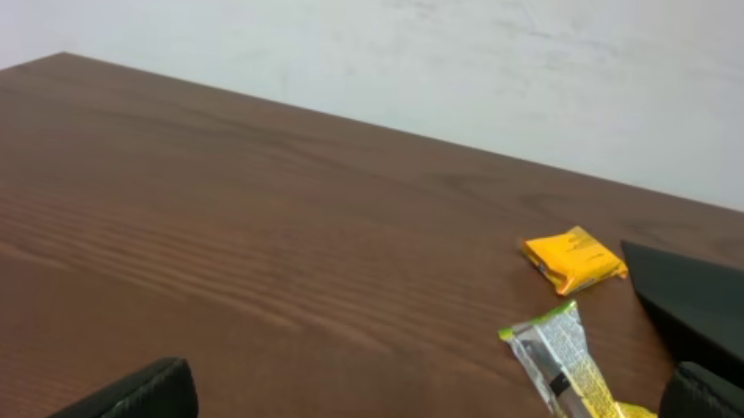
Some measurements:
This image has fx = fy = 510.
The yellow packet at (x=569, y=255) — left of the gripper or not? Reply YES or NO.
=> NO
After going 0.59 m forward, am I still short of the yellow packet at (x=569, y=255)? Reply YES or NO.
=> NO
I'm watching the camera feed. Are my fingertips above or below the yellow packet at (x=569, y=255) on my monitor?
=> below
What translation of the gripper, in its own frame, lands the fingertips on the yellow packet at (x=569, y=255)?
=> 0.116 m right, 0.144 m down and 0.281 m forward
